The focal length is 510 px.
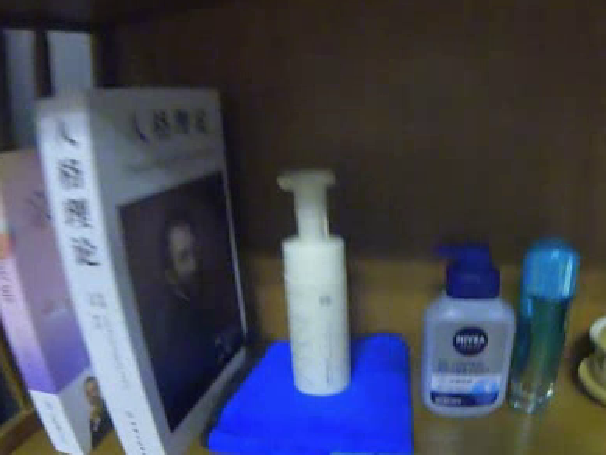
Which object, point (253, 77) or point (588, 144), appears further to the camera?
point (253, 77)

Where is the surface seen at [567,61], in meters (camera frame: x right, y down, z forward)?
(0.174, -0.138, 0.299)

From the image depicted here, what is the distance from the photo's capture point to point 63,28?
1.247 feet

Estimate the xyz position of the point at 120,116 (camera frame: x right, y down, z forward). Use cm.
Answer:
(-10.0, -7.4, 26.7)

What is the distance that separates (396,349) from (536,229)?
0.481 ft

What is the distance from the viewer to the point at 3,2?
299mm

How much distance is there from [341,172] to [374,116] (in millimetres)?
52

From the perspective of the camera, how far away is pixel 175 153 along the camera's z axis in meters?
0.32

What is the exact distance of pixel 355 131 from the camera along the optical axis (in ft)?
1.16

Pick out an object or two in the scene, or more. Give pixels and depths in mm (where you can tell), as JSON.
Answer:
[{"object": "slim teal bottle", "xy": [544, 324]}, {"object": "blue folded cloth", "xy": [301, 409]}, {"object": "white pump bottle", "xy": [315, 282]}, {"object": "blue cap", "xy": [471, 278], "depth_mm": 252}]

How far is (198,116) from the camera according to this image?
1.160 ft

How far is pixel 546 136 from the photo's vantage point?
0.32 metres

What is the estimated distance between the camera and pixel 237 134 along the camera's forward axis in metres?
0.38

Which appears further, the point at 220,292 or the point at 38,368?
the point at 220,292

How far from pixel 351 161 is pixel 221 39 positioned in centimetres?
14.9

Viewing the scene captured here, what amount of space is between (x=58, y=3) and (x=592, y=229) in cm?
45.1

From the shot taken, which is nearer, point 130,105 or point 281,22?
point 130,105

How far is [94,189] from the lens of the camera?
0.25m
